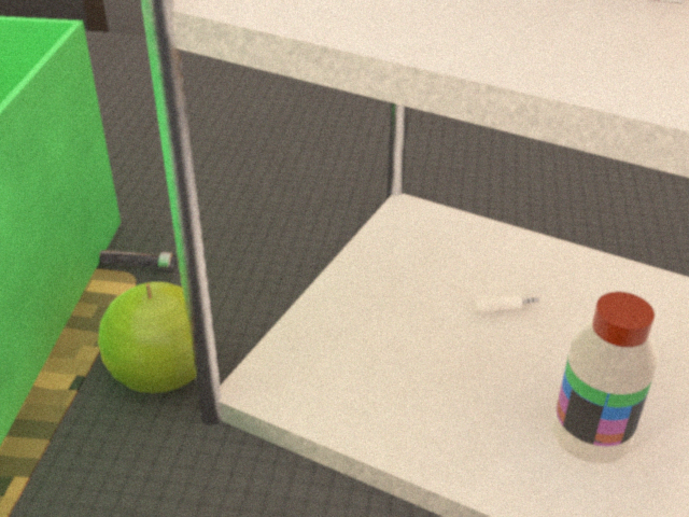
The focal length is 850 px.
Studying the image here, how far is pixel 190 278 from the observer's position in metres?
0.454

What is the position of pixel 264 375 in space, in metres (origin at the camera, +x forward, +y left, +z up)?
(0.535, 0.051, -0.074)

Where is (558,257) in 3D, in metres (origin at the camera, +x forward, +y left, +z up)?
(0.634, -0.161, 0.000)

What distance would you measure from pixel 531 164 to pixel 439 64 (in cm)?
46.7

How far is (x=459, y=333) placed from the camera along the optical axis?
56.7 centimetres

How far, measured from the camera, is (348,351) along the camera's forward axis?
55.2cm

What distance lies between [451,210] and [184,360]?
26.8cm

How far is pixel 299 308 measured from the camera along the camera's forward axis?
58.6cm

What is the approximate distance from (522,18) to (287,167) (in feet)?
1.386

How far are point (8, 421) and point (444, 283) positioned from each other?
0.301 meters

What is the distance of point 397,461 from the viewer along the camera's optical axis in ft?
1.579

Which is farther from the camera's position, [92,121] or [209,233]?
[209,233]

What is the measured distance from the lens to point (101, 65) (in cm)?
93.3

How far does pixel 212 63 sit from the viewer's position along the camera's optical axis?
941mm

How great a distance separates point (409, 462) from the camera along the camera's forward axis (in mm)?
481
